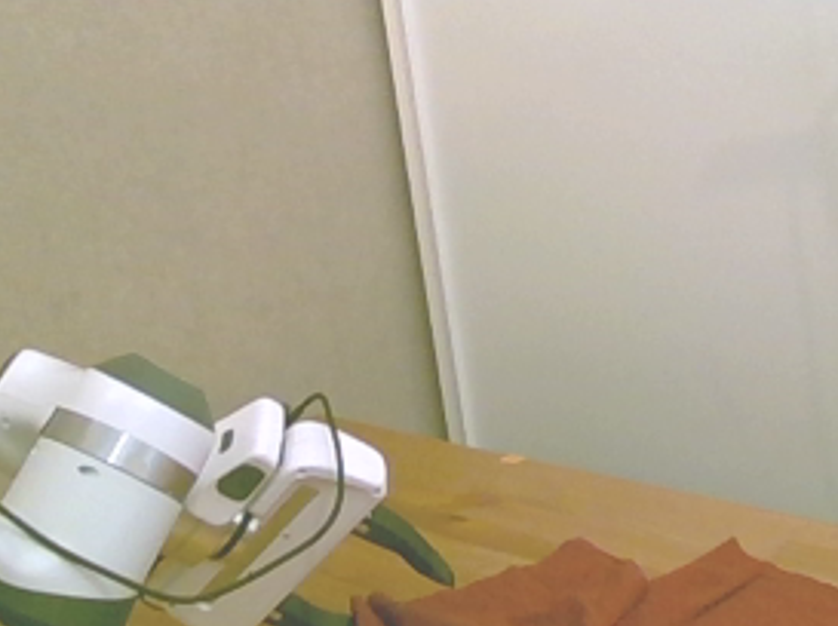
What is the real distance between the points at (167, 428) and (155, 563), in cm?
8.2
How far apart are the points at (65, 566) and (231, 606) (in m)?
0.228
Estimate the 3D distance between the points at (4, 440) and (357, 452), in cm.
22.7
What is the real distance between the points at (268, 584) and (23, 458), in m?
0.202
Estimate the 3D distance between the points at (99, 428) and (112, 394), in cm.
2.1
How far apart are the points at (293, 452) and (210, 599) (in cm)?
15.1
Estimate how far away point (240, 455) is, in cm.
80.7
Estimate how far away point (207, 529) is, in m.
0.812
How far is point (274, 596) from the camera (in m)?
0.882
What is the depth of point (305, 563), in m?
0.866
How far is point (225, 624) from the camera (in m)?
0.893
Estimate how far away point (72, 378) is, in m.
0.739
